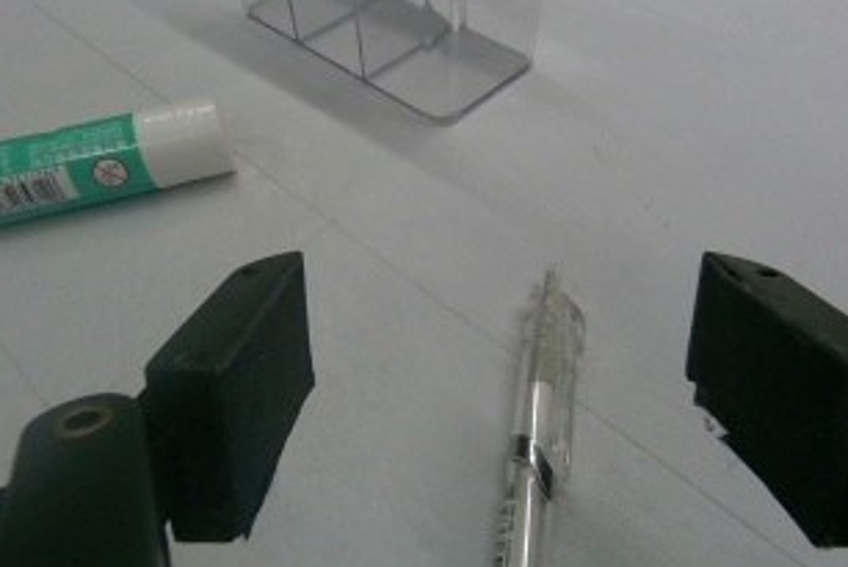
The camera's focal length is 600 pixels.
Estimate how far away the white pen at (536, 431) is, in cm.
15.0
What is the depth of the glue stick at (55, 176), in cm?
17.9
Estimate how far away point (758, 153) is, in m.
0.218
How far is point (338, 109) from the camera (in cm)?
23.2
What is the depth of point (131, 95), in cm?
23.8
